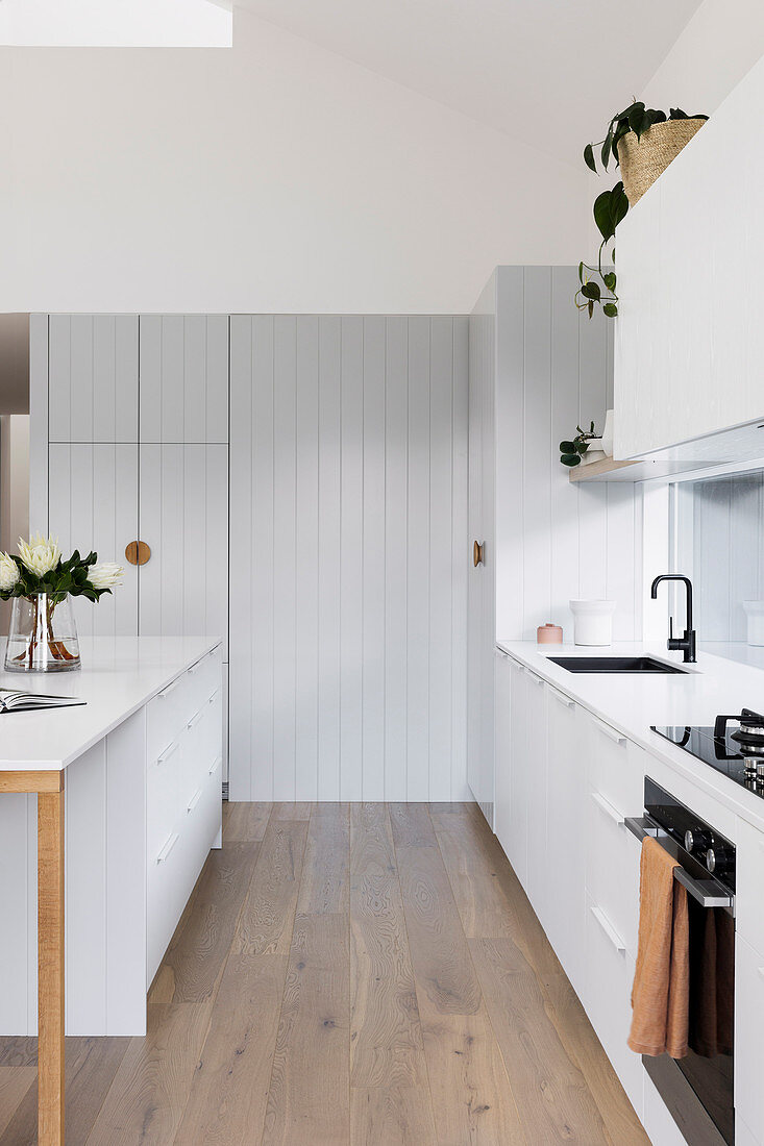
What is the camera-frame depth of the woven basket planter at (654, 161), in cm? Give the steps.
Opposite edges: (704, 120), (629, 206)
Real size parallel to the image plane: about 29.5 cm
Size in pixels = sqrt((704 - 629)^2 + (206 - 120)^2) = 114 px
Focal length: about 930 px
Distance from the camera = focal length * real size / size in pixels = 930 * 29.5 / 114 = 240.7 cm
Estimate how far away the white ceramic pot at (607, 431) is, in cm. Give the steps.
Opposite edges: (608, 410), (606, 457)
Real size parallel to the image plane: about 15.4 cm
Size in pixels = sqrt((608 - 606)^2 + (457 - 410)^2) = 47 px
Distance from the camera = focal length * real size / size in pixels = 930 * 15.4 / 47 = 304.7 cm
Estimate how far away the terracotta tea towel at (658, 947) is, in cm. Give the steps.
Opposite edges: (656, 840), (648, 1056)
Real size parallel to the image plane: about 35.0 cm
Size in pixels = sqrt((656 - 648)^2 + (1056 - 840)^2) = 216 px
Distance from the camera = focal length * real size / size in pixels = 930 * 35.0 / 216 = 150.7 cm
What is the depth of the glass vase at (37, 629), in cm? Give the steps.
Opposite edges: (42, 594), (42, 672)
Real size parallel to the image plane: about 22.7 cm
Size in pixels = 672 - 594 = 78 px
Distance from the camera = focal length * real size / size in pixels = 930 * 22.7 / 78 = 270.7 cm
